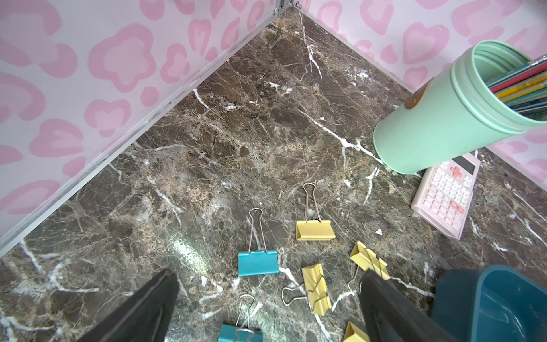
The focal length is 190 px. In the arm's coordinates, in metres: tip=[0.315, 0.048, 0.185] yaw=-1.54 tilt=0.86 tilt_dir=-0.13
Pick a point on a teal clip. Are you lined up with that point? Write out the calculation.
Teal clip: at (257, 261)
Spot straight below the gripper: (245, 262)
Offset right in the picture ≈ 0.016 m
Offset up in the picture ≈ 0.001 m
Picture right, in the arm's axes = (cos(yaw), sin(yaw)) = (cos(-1.54), sin(-1.54)) = (0.031, -1.000)
Picture up, in the arm's axes = (-sin(yaw), cos(yaw)) = (1.000, 0.031)
Move = offset right * picture right + offset up * picture up = 0.016 * (0.031, -1.000) + 0.001 * (1.000, 0.031) = (0.001, -0.016) m
Target = tip + move = (0.315, 0.048) + (0.001, -0.016) = (0.316, 0.032) m
Length of the move = sqrt(0.001^2 + (-0.016)^2) = 0.016 m
Lined up (within 0.02 m)? 0.016 < 0.02, so yes
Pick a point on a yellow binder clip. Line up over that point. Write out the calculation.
Yellow binder clip: at (314, 229)
Spot straight below the gripper: (245, 262)
Offset right in the picture ≈ 0.094 m
Offset up in the picture ≈ 0.037 m
Picture right, in the arm's axes = (cos(yaw), sin(yaw)) = (cos(-1.54), sin(-1.54)) = (0.031, -1.000)
Picture up, in the arm's axes = (-sin(yaw), cos(yaw)) = (1.000, 0.031)
Move = offset right * picture right + offset up * picture up = 0.094 * (0.031, -1.000) + 0.037 * (1.000, 0.031) = (0.040, -0.093) m
Target = tip + move = (0.315, 0.048) + (0.040, -0.093) = (0.355, -0.045) m
Length of the move = sqrt(0.040^2 + (-0.093)^2) = 0.101 m
Lined up before the move (within 0.02 m)? 0.101 >= 0.02, so no
